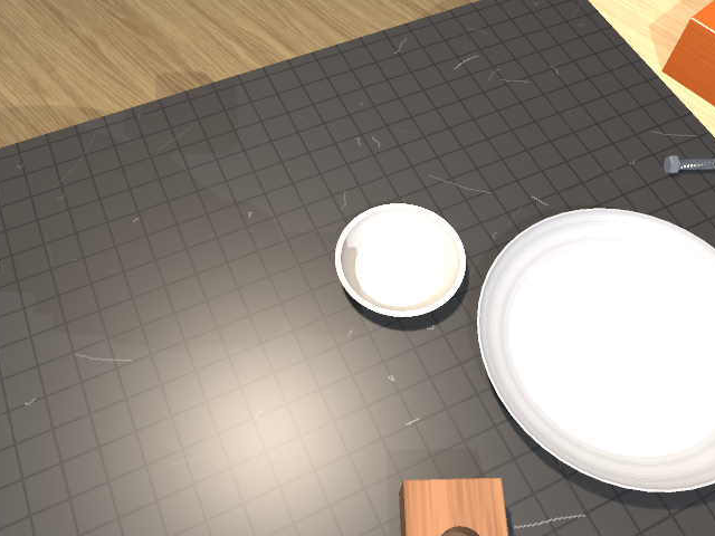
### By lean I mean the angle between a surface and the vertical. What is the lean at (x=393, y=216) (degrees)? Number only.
35

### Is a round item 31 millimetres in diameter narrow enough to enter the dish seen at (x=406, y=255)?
Yes

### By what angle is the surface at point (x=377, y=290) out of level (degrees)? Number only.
0

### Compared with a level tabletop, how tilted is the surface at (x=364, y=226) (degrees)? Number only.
54

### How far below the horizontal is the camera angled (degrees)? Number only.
61

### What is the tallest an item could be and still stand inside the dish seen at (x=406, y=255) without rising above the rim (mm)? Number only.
10

